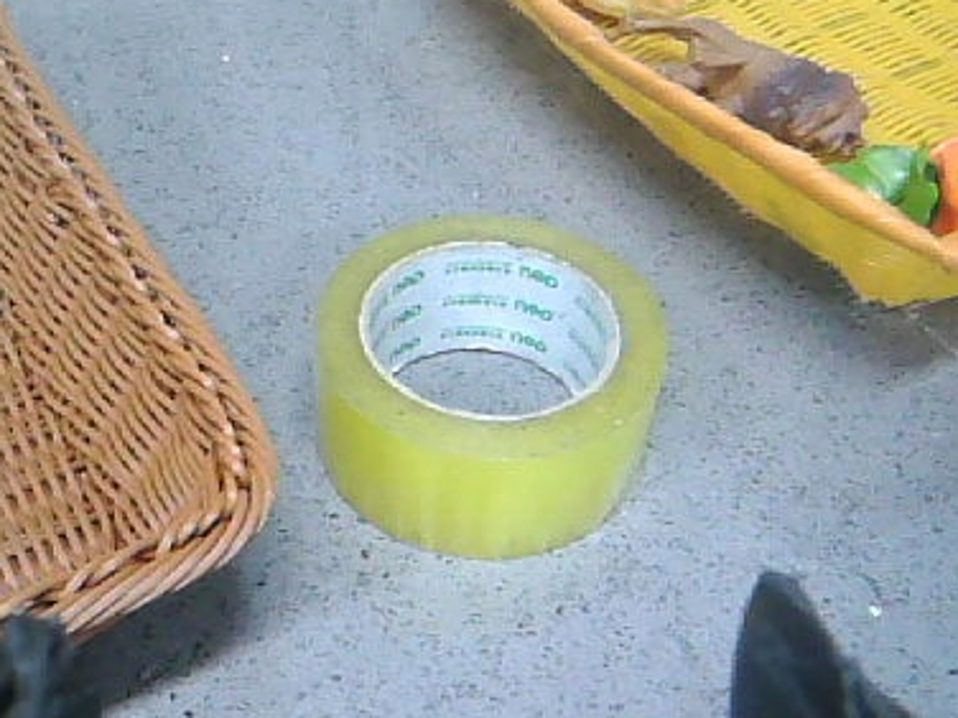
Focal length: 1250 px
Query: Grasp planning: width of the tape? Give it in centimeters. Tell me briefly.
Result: To fit around the tape, the fingers should spread 10.0 cm.
